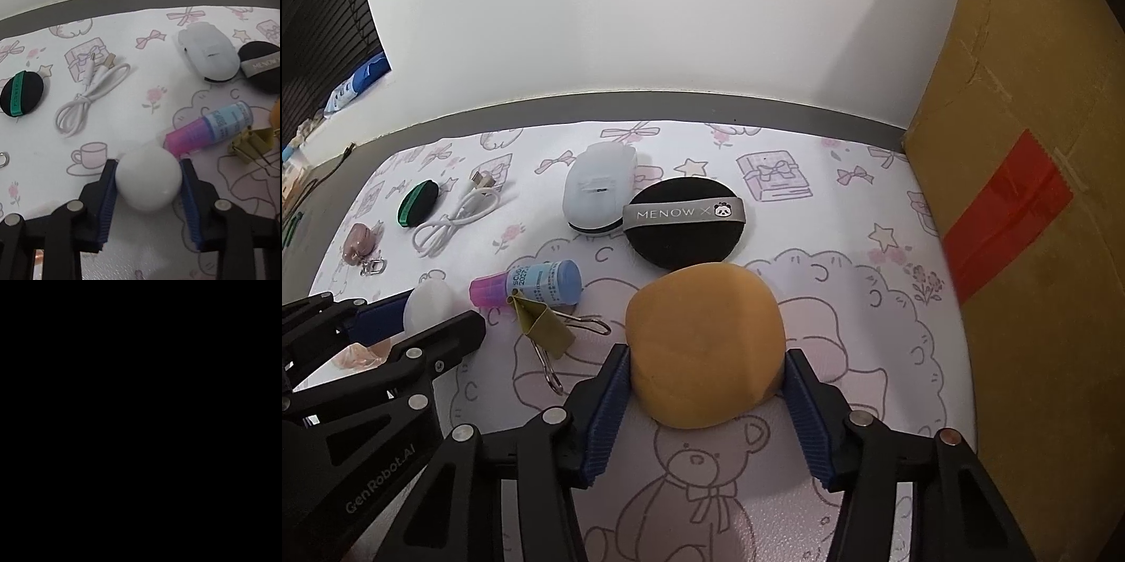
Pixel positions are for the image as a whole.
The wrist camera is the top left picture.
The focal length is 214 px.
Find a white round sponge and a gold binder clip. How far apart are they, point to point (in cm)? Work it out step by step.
White round sponge: at (149, 180), depth ≈ 10.2 cm
Gold binder clip: at (253, 146), depth ≈ 11.2 cm
Gap in the image plane ≈ 6.2 cm
Depth gap = 11.2 - 10.2 = 1.0 cm
Distance = √(gap in the image plane² + depth gap²) = √(6.2² + 1.0²) = 6.3 cm
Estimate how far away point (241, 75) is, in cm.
16.2
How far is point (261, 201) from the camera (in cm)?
11.6
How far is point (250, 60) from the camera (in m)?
0.15
